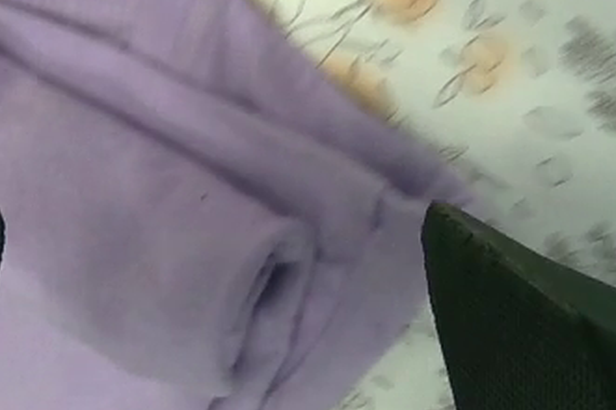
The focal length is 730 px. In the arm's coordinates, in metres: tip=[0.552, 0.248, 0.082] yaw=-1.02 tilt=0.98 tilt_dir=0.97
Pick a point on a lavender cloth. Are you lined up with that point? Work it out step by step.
Lavender cloth: at (213, 263)
Going straight down, the gripper lands at: (298, 196)
Error right in the image ≈ -0.012 m
Error up in the image ≈ -0.014 m
Image right, in the arm's axes = (cos(yaw), sin(yaw)) = (cos(-1.02), sin(-1.02)) = (0.523, -0.852)
Image up, in the arm's axes = (-sin(yaw), cos(yaw)) = (0.852, 0.523)
Move = error right × image right + error up × image up = -0.012 × (0.523, -0.852) + (-0.014) × (0.852, 0.523) = (-0.018, 0.003) m
New position = tip + move = (0.552, 0.248) + (-0.018, 0.003) = (0.534, 0.251) m
Distance to move = √((-0.018)² + 0.003²) = 0.018 m
Lined up (within 0.02 m)? 0.018 < 0.02, so yes
